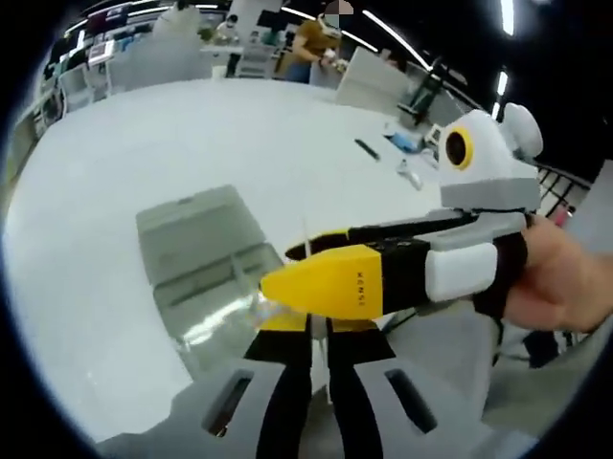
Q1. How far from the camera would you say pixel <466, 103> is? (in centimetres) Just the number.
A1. 316.5

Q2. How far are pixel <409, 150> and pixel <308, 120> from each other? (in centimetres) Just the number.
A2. 53.0

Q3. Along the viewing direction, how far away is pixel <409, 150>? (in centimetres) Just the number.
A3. 88.9

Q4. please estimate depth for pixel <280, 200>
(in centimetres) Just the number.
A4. 37.7

